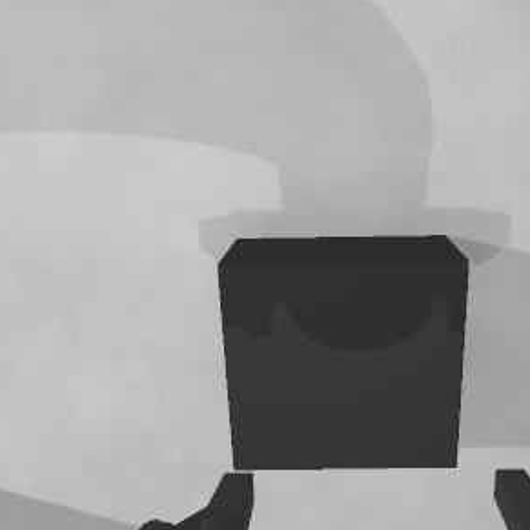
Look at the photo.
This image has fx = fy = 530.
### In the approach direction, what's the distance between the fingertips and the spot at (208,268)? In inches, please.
4.8 inches

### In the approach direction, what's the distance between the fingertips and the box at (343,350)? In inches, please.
2.9 inches

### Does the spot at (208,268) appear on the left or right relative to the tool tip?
left

